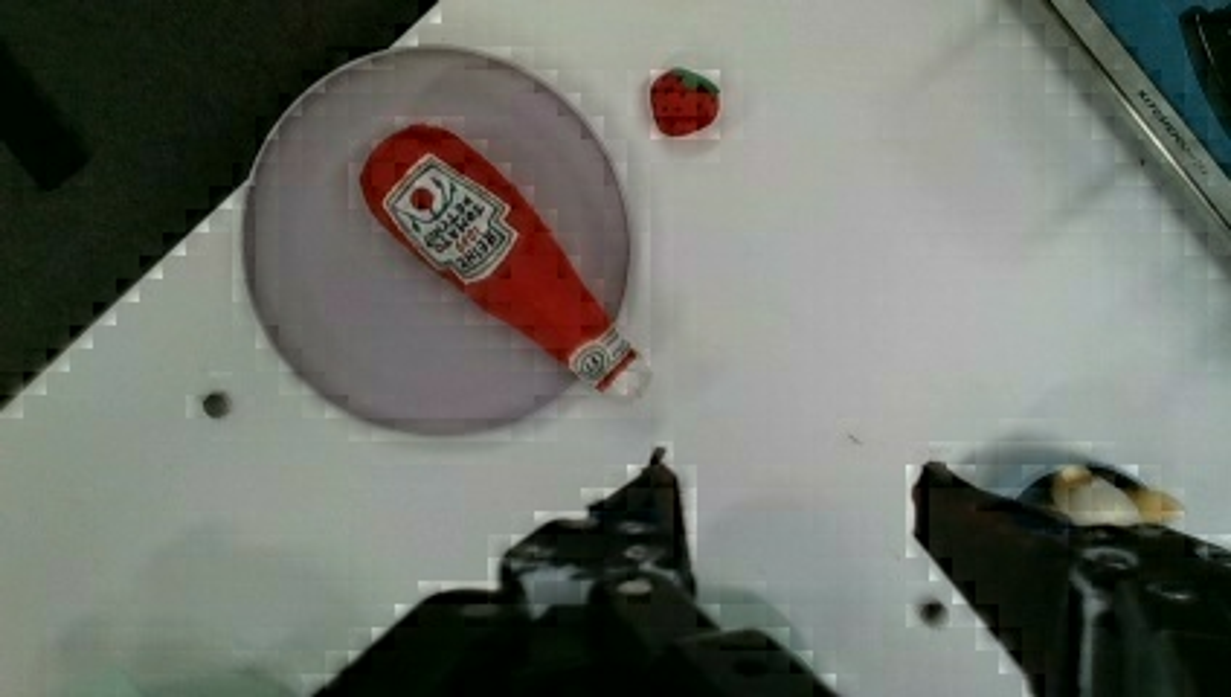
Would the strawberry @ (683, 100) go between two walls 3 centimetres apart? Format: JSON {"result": false}
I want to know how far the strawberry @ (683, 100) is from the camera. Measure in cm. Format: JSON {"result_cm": 56.5}
